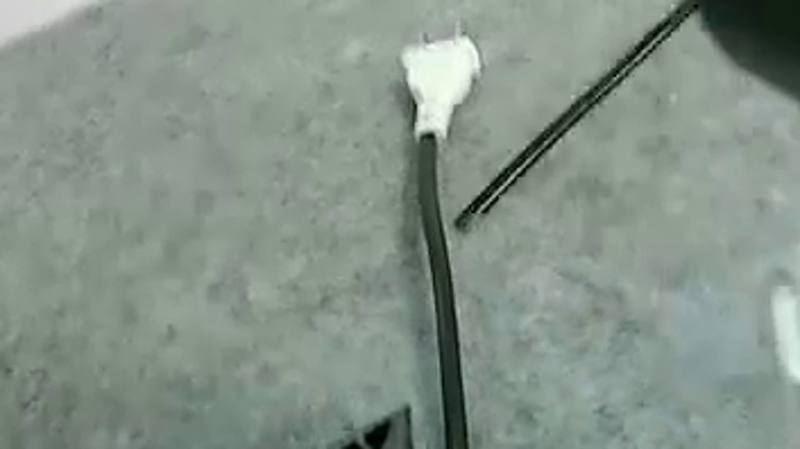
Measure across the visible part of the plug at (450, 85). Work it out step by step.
Actual size ≈ 2.0 cm
Edges: (410, 94), (474, 81)
Apparent size = sqrt((474 - 410)^2 + (94 - 81)^2) = 65 px
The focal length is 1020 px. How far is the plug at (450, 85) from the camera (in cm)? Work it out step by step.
Distance = focal length * actual size / apparent size = 1020 * 2.0 / 65 = 31.4 cm
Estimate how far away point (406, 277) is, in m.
0.274
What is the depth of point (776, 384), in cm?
22.2
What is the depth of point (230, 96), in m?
0.355
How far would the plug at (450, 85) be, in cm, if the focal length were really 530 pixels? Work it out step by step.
Distance = focal length * actual size / apparent size = 530 * 2.0 / 65 = 16.3 cm
